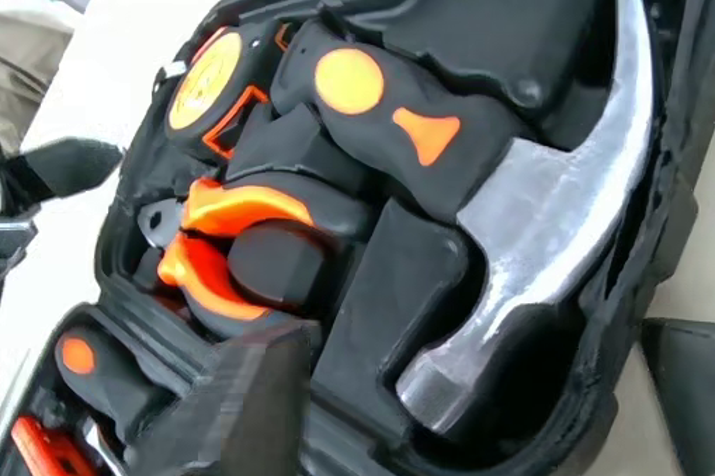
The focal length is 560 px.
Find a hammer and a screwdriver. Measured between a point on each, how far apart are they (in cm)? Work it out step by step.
Hammer: at (544, 216), depth ≈ 10.7 cm
Screwdriver: at (437, 139), depth ≈ 12.9 cm
Offset across the image ≈ 3.0 cm
Depth offset = 12.9 - 10.7 = 2.2 cm
Total distance = √(offset across the image² + depth offset²) = √(3.0² + 2.2²) = 3.7 cm
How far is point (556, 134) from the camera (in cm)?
12.0
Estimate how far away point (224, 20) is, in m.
0.22
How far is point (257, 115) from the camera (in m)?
0.19
